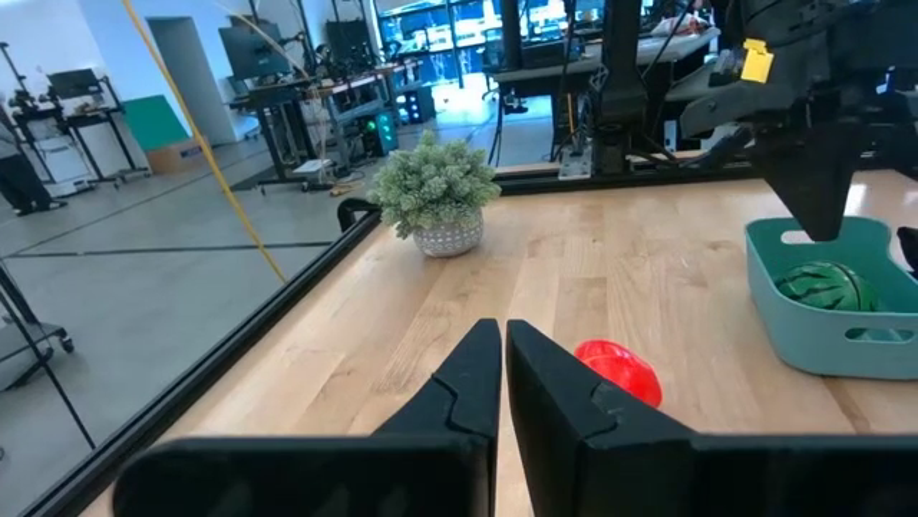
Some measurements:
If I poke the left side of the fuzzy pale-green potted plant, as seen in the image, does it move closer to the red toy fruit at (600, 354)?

Yes

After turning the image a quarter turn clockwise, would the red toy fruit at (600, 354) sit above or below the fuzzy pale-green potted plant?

Below

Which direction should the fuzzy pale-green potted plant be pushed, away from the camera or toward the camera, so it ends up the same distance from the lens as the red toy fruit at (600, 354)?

Toward the camera

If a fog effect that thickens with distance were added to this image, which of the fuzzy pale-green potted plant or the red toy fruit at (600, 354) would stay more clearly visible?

The red toy fruit

